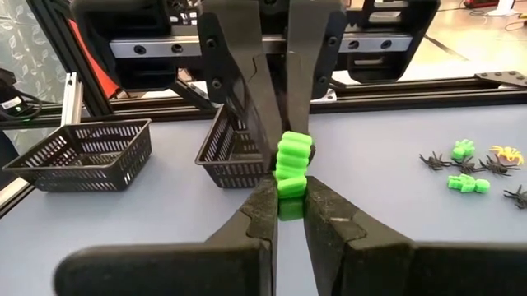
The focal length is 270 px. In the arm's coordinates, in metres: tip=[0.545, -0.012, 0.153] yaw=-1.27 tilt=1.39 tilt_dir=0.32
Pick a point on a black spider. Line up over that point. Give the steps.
Black spider: pixel (492, 165)
Spot straight below the gripper: (288, 193)
Offset right in the picture ≈ 0.239 m
Offset up in the picture ≈ 0.164 m
Picture right, in the arm's axes = (cos(yaw), sin(yaw)) = (cos(-1.27), sin(-1.27)) = (0.296, -0.955)
Picture up, in the arm's axes = (-sin(yaw), cos(yaw)) = (0.955, 0.296)
Move = offset right × picture right + offset up × picture up = 0.239 × (0.296, -0.955) + 0.164 × (0.955, 0.296) = (0.227, -0.180) m
Goal = tip + move = (0.545, -0.012) + (0.227, -0.180) = (0.772, -0.192) m
Distance to move = √(0.227² + (-0.180)²) = 0.290 m
Lined up already (within 0.02 m)? 0.290 ≥ 0.02, so no
